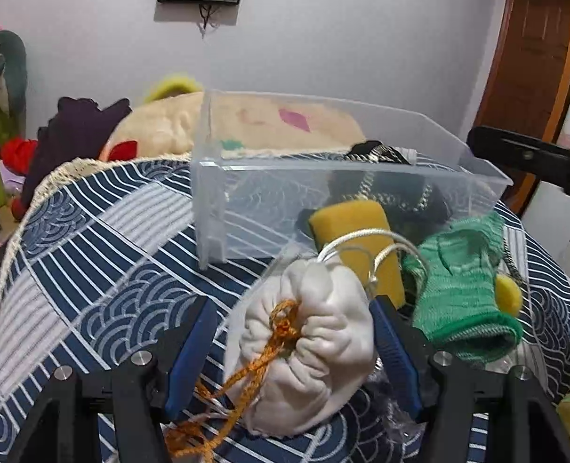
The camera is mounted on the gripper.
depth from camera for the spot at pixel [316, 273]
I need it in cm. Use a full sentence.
From the lens, the spot at pixel [316, 273] is about 10.5 cm away.
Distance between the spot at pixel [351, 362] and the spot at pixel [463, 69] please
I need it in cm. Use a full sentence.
The direct distance between the spot at pixel [351, 362] and the spot at pixel [463, 69] works out to 235.4 cm.
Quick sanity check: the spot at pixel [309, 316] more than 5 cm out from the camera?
Yes.
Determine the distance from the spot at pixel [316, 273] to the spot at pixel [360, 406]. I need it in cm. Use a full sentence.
Between the spot at pixel [316, 273] and the spot at pixel [360, 406], the distance is 7.9 cm.
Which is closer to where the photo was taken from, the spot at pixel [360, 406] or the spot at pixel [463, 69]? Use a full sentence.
Of the spot at pixel [360, 406] and the spot at pixel [463, 69], nearest the camera position is the spot at pixel [360, 406].
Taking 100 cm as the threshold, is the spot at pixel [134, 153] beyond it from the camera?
No.
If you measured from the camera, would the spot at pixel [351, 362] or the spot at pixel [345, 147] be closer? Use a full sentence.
In the comparison between the spot at pixel [351, 362] and the spot at pixel [345, 147], the closer to the camera is the spot at pixel [351, 362].
